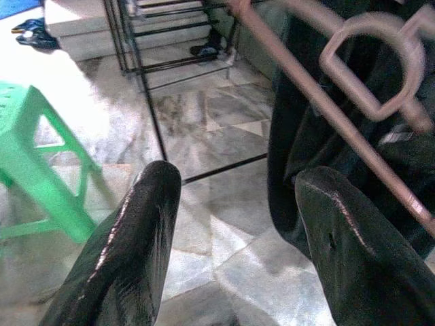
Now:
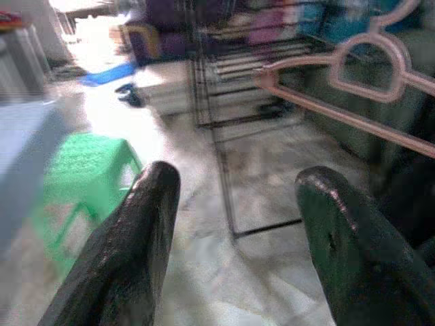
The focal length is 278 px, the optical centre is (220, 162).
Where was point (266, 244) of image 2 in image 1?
[205, 190]
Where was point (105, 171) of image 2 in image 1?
[14, 127]
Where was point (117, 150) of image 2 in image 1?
[27, 100]
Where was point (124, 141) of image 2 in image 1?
[34, 89]
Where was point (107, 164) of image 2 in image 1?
[14, 119]
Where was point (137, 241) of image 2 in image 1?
on the gripper
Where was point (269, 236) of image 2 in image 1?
[208, 182]
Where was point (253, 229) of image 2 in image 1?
[192, 177]
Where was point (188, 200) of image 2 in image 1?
[123, 153]
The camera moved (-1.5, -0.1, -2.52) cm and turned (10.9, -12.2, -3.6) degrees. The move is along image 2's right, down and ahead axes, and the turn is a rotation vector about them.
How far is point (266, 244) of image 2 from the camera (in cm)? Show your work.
Same point in image 1: (205, 190)
Lens distortion: small
With the camera's turn undone = (205, 190) rotated by (-10.9, 12.2, 3.6) degrees = (262, 247)
Disparity in x = 262 − 266 = -4 px, too small to triangulate
Estimated depth ≈ 96.2 cm
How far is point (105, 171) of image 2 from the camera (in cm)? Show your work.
Same point in image 1: (14, 127)
Lens distortion: small
With the camera's turn undone = (14, 127) rotated by (-10.9, 12.2, 3.6) degrees = (96, 172)
Disparity in x = 96 − 105 = -9 px, too small to triangulate
Estimated depth ≈ 69.4 cm
